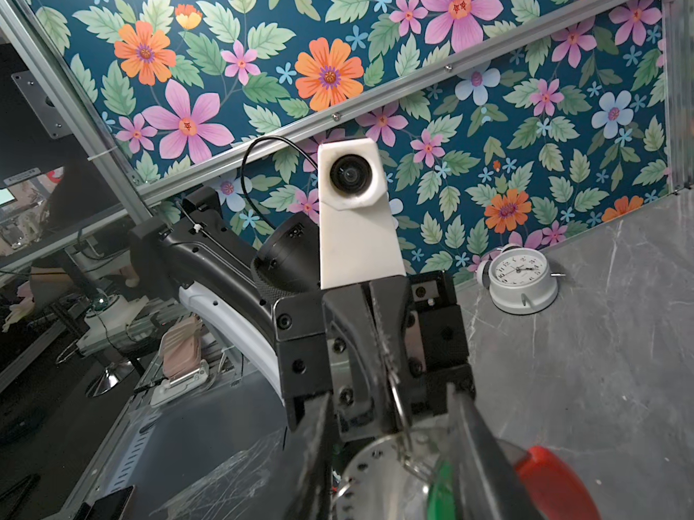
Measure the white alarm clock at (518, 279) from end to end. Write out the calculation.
Actual span ≈ 12.1 cm
Opposite edges: (499, 251), (540, 310)
Apparent span = √((540 - 499)² + (310 - 251)²) = 72 px
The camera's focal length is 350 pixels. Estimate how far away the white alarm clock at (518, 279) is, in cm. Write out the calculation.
Depth = focal length · actual span / apparent span = 350 · 12.1 / 72 = 58.8 cm
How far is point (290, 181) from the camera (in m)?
0.670
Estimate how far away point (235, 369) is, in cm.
73.9
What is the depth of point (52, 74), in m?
0.530
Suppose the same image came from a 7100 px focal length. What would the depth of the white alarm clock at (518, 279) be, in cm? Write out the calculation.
Depth = focal length · actual span / apparent span = 7100 · 12.1 / 72 = 1193.2 cm
